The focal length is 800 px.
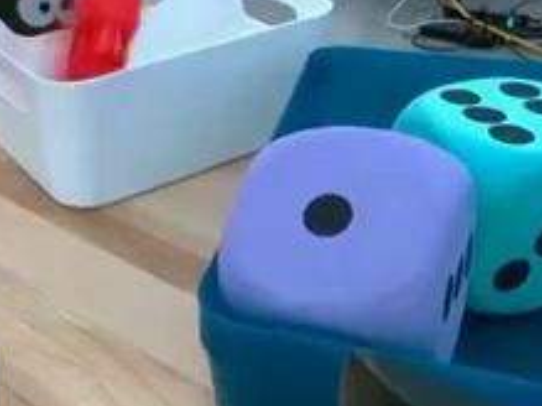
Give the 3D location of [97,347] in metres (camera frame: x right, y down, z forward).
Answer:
(-0.078, 0.065, 0.355)

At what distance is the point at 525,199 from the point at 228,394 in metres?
0.145

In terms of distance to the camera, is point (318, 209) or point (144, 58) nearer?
point (318, 209)

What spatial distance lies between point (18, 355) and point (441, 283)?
0.594ft

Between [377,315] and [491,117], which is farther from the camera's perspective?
[491,117]

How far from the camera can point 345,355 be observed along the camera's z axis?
274 millimetres

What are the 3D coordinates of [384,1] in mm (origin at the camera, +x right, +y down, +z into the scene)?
(413, -774, 3308)

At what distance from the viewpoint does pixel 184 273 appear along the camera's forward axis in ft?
1.332

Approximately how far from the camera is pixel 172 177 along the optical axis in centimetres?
46.8

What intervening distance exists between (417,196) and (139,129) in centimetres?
18.3

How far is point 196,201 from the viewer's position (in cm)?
46.3

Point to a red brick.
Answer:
[100,18]

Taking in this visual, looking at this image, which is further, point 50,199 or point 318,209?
point 50,199

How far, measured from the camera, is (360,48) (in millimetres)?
477

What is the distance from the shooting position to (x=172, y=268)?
0.407 metres

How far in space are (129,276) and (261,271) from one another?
13.2 centimetres

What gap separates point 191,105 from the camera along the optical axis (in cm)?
44.9

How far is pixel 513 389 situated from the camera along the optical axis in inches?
10.28
